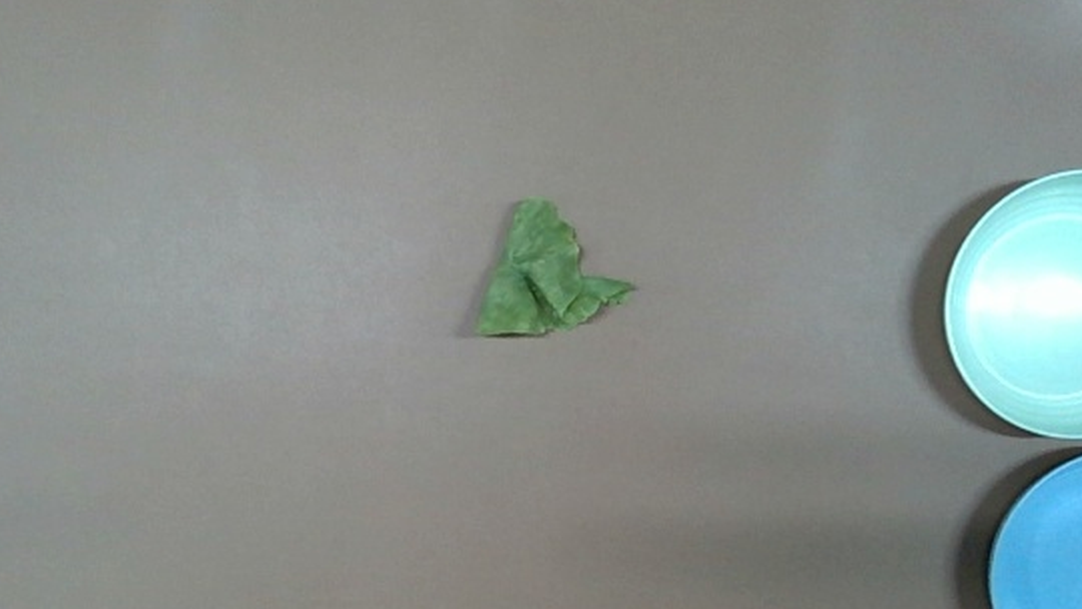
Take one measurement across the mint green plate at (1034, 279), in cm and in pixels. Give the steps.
True size ≈ 18.4 cm
Edge pixels: (1032, 183), (1032, 431)
Size in pixels = 431 - 183 = 248 px
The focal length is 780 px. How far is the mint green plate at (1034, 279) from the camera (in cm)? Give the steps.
Depth = focal length · true size / size in pixels = 780 · 18.4 / 248 = 57.9 cm
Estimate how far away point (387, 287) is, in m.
0.613
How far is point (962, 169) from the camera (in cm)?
58.9
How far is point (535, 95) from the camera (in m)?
0.599
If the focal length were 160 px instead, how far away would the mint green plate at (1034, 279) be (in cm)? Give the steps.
Depth = focal length · true size / size in pixels = 160 · 18.4 / 248 = 11.9 cm
